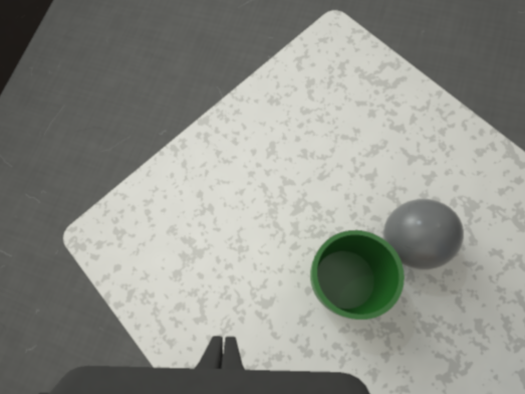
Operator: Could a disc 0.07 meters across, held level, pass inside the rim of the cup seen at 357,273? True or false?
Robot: False.
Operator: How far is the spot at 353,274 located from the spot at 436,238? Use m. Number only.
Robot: 0.06
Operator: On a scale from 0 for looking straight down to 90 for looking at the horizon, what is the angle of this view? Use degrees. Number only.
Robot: 19
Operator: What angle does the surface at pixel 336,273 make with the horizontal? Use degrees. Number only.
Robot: 0
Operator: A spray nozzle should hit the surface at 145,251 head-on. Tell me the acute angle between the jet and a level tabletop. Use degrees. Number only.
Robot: 90
